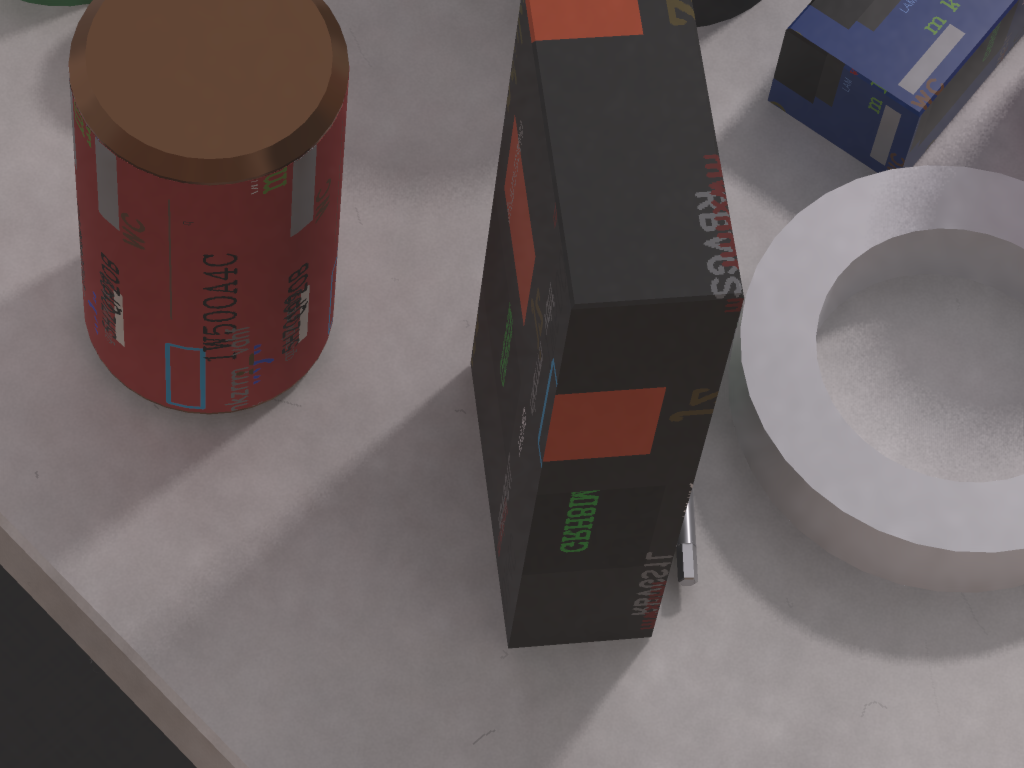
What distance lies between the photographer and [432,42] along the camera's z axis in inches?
37.81

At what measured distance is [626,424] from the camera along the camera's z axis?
77.0 centimetres

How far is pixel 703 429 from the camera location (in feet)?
2.550

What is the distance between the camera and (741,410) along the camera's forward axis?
89.8 cm

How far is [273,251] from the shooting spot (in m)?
0.830

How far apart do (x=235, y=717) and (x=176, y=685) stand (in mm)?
17

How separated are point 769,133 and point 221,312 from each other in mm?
186

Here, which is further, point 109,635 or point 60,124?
point 60,124

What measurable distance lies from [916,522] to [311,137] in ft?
0.623

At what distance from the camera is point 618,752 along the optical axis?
862mm

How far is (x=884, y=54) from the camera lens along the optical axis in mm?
926

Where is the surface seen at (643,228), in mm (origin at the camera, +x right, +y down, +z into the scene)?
(28, -33, 731)

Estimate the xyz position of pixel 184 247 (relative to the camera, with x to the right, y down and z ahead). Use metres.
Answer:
(-0.078, -0.033, 0.820)

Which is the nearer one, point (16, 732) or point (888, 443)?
point (888, 443)

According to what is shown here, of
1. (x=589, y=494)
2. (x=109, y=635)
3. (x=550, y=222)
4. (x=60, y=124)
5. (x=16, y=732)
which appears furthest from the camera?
(x=16, y=732)

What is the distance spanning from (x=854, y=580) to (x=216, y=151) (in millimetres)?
212

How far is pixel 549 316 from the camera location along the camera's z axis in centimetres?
75.4
